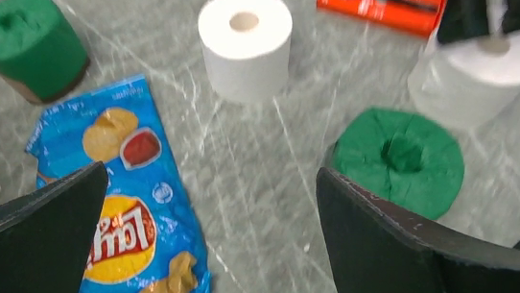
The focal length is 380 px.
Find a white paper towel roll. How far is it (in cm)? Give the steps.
Position in the image: (243, 22)
Edges: (202, 45), (289, 45)
Apparent span = 289 - 202 = 87 px
Physical span: about 9.9 cm
Depth = focal length * physical span / apparent span = 380 * 9.9 / 87 = 43.2 cm
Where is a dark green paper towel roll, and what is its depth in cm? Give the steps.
Position in the image: (21, 36)
Edges: (2, 75), (61, 13)
Apparent span = sqrt((61 - 2)^2 + (75 - 13)^2) = 86 px
Physical span: about 11.0 cm
Depth = focal length * physical span / apparent span = 380 * 11.0 / 86 = 48.6 cm
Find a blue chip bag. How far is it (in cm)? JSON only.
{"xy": [145, 283], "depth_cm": 39.1}
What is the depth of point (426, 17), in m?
0.536
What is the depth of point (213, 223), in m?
0.440
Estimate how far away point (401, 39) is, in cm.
53.6
